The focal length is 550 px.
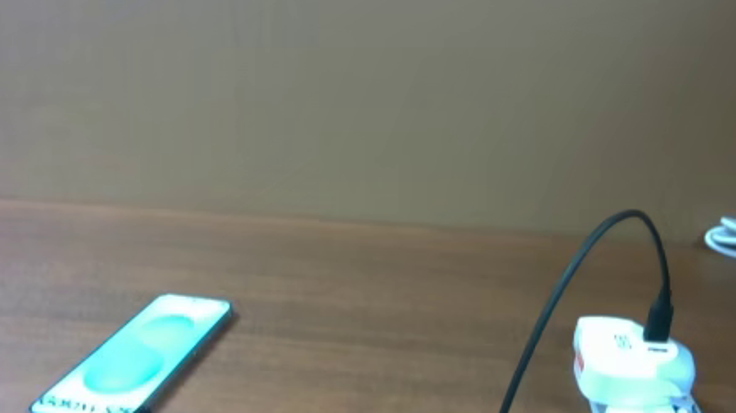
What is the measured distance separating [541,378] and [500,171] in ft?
0.893

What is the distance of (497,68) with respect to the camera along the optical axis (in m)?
0.556

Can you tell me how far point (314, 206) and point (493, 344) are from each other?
0.296 metres

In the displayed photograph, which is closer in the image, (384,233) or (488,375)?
(488,375)

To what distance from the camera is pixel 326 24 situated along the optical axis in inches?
22.28

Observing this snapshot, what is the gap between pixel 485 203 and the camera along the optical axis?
0.612 m

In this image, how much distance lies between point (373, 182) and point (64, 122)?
351mm

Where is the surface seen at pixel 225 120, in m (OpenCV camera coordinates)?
(-0.153, -0.093, 0.621)

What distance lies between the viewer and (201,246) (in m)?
0.578

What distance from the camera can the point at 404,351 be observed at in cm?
41.1

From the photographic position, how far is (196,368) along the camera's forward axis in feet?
1.296

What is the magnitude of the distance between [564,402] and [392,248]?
0.260 metres

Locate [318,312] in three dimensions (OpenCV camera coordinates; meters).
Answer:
(-0.041, 0.090, 0.462)

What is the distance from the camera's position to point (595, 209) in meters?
0.595

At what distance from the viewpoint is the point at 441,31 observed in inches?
21.71

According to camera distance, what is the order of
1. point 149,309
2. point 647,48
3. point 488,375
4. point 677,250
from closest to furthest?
point 488,375, point 149,309, point 647,48, point 677,250

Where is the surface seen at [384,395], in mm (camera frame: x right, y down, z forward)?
(11, 129, 367)

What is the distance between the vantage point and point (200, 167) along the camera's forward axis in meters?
0.646

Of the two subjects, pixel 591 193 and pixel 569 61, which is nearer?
pixel 569 61

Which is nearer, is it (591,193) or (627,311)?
(627,311)

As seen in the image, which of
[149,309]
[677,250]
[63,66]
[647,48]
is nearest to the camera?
[149,309]

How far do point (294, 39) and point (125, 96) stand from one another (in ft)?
0.658

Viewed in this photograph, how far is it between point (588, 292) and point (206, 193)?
1.427 feet
